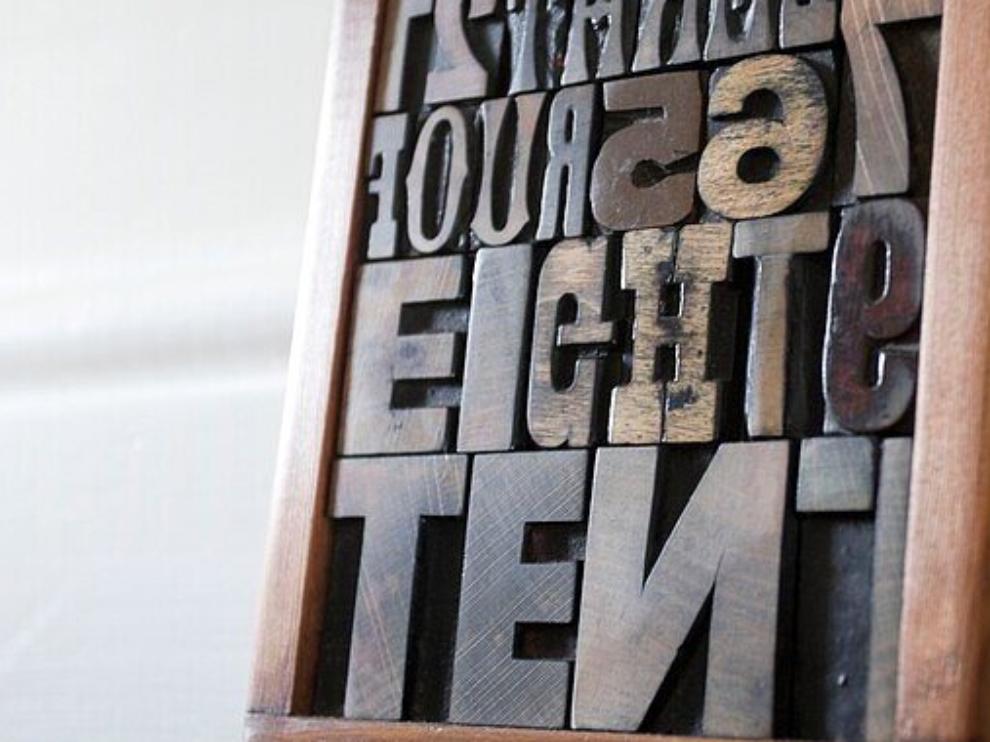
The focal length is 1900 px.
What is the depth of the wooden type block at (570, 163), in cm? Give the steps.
Edges: (575, 86), (560, 238)
True size ≈ 3.6 cm
Size in pixels = √((575 − 560)² + (238 − 86)²) = 153 px
Depth = focal length × true size ÷ size in pixels = 1900 × 3.6 ÷ 153 = 44.7 cm
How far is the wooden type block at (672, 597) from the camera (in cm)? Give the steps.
Edges: (726, 444), (726, 739)
True size ≈ 6.1 cm
Size in pixels = 739 − 444 = 295 px
Depth = focal length × true size ÷ size in pixels = 1900 × 6.1 ÷ 295 = 39.3 cm
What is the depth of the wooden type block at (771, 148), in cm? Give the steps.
Edges: (764, 55), (764, 218)
True size ≈ 3.5 cm
Size in pixels = 218 − 55 = 163 px
Depth = focal length × true size ÷ size in pixels = 1900 × 3.5 ÷ 163 = 40.8 cm
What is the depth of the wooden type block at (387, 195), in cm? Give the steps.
Edges: (391, 114), (378, 260)
True size ≈ 3.7 cm
Size in pixels = √((391 − 378)² + (260 − 114)²) = 147 px
Depth = focal length × true size ÷ size in pixels = 1900 × 3.7 ÷ 147 = 47.8 cm
